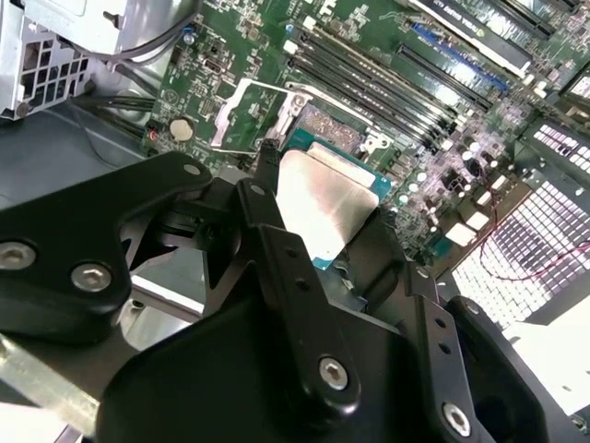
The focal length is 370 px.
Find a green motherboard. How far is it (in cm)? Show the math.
Position in the image: (420, 78)
Opposite edges: (148, 129), (584, 129)
Apparent size = 584 − 148 = 436 px
Actual size ≈ 33.1 cm
Depth = focal length × actual size ÷ apparent size = 370 × 33.1 ÷ 436 = 28.1 cm
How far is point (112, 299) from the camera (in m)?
0.061
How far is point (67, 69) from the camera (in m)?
0.285
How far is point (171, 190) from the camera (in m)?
0.093
